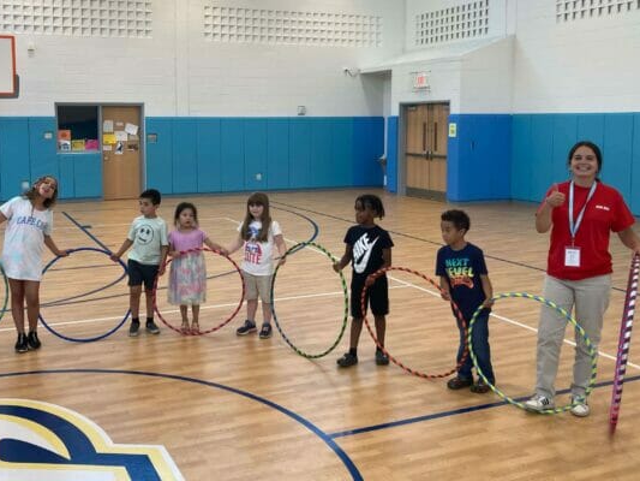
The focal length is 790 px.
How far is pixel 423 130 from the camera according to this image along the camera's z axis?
922 inches

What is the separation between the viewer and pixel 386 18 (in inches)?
1022

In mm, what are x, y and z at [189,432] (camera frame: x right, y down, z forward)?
(-950, 1390, 5716)

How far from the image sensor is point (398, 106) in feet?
78.7

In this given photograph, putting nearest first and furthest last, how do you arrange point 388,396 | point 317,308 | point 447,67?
1. point 388,396
2. point 317,308
3. point 447,67

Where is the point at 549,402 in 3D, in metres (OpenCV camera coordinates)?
(1.77, 1.25, 6.11)

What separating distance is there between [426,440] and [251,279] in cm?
323

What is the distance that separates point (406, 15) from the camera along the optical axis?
26175 millimetres

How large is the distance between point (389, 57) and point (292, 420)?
21573mm

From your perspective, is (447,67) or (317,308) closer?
(317,308)

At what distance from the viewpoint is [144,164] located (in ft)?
75.9

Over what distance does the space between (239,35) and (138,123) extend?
4.05m

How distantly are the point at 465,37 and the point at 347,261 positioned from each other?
58.0 feet

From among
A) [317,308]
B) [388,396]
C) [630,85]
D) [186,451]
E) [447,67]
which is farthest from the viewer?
[447,67]

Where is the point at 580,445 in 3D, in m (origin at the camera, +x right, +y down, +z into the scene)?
(1.81, 1.42, 5.50)

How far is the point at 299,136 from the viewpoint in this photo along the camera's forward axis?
990 inches

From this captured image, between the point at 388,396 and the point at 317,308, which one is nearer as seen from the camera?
the point at 388,396

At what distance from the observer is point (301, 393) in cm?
658

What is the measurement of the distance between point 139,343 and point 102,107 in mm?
15737

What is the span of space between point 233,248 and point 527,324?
134 inches

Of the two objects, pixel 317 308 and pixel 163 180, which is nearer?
pixel 317 308

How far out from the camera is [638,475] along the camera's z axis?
504 centimetres

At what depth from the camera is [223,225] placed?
17399 millimetres
